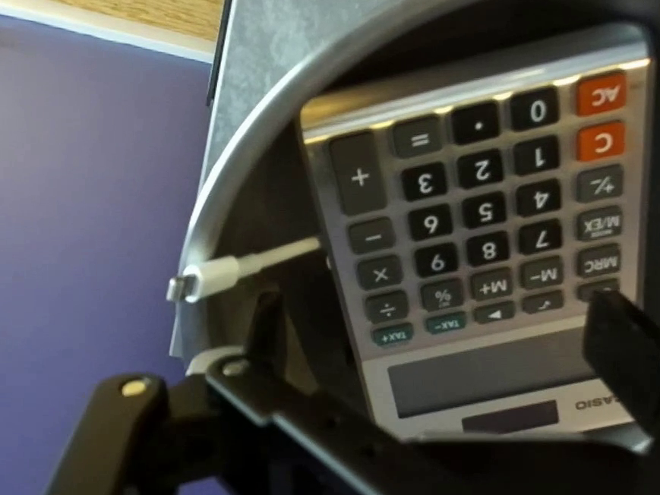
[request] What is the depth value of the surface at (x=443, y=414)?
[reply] Estimated at 0.21 m.
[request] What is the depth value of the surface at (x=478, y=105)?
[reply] Estimated at 0.16 m.
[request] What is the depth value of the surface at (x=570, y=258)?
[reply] Estimated at 0.19 m.
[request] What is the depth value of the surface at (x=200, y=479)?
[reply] Estimated at 0.12 m.
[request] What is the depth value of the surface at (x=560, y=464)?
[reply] Estimated at 0.09 m.
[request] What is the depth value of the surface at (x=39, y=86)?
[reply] Estimated at 0.56 m.
